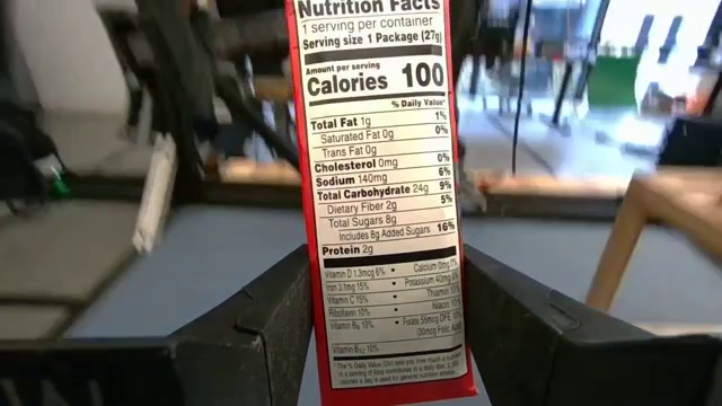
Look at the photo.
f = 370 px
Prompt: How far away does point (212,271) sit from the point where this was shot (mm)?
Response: Approximately 424 millimetres.

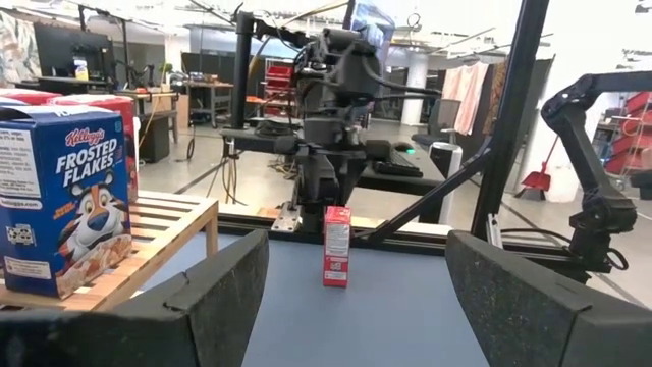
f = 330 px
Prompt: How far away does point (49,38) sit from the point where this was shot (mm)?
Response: Approximately 3507 millimetres.

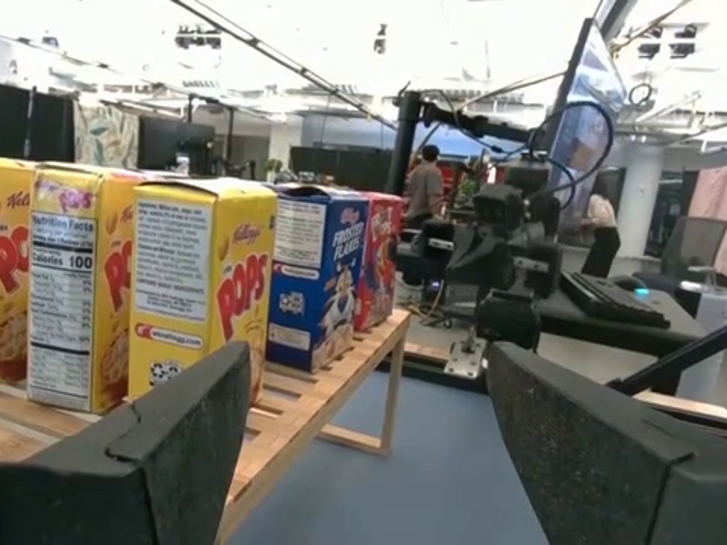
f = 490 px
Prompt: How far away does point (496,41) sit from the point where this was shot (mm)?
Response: Approximately 4355 millimetres.

